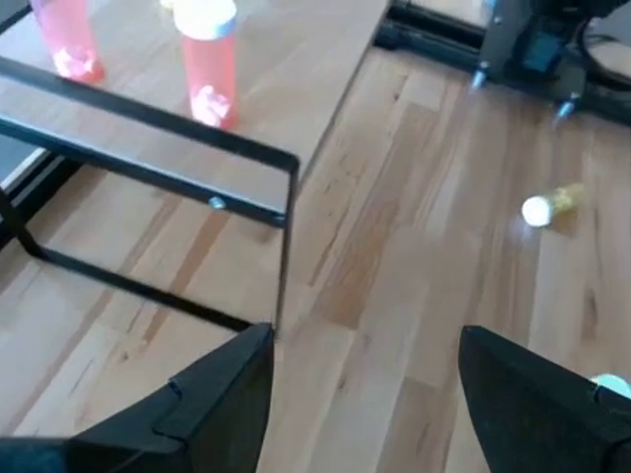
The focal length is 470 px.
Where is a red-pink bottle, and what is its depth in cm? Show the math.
Pixel: (215, 92)
Endpoints: (185, 64), (234, 64)
Size in the image = 234 − 185 = 49 px
Actual size ≈ 2.3 cm
Depth = focal length × actual size ÷ size in the image = 470 × 2.3 ÷ 49 = 22.1 cm
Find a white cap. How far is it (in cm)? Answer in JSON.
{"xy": [205, 28], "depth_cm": 20.2}
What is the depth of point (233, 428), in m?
0.07
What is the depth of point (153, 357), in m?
0.33
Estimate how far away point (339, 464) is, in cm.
30.9
